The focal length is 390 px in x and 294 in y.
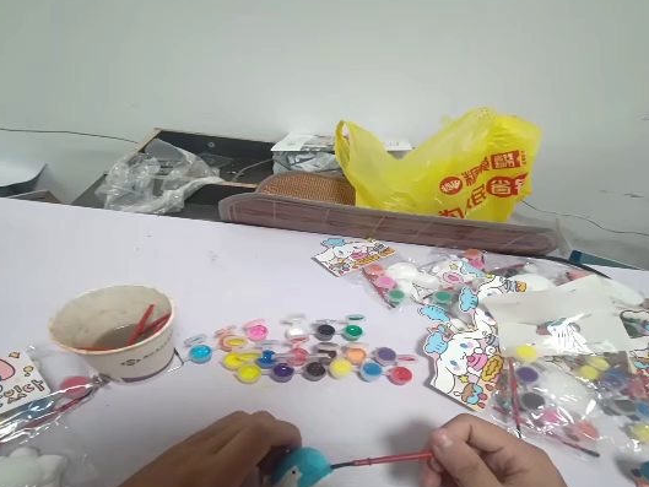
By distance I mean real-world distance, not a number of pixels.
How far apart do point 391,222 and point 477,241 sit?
118 millimetres

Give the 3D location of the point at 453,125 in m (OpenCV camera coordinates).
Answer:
(0.190, -0.229, 0.584)

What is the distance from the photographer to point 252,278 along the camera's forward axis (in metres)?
0.412

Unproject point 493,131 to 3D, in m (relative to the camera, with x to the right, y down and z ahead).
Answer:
(0.247, -0.214, 0.577)

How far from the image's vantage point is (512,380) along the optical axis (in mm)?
306

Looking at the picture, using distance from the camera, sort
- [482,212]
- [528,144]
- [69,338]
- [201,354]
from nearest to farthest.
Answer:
1. [69,338]
2. [201,354]
3. [528,144]
4. [482,212]

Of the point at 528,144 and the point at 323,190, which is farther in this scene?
the point at 323,190

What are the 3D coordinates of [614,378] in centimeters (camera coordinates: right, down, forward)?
(25.9, 16.0, 33.0)

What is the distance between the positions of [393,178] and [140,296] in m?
0.417

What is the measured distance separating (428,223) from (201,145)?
67.3 cm

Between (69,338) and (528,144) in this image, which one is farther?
(528,144)

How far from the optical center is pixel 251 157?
3.027 feet

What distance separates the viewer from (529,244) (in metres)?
0.497

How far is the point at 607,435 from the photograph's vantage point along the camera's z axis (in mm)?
294

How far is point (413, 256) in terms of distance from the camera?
1.545ft

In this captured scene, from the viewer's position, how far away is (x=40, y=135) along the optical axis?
1046mm

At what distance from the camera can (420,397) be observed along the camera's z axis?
11.86 inches

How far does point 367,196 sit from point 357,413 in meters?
0.412

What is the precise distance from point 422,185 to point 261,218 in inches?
10.06

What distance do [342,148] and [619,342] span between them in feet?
1.702

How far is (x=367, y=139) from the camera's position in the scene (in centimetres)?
61.1

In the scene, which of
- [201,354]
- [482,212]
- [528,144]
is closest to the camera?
[201,354]
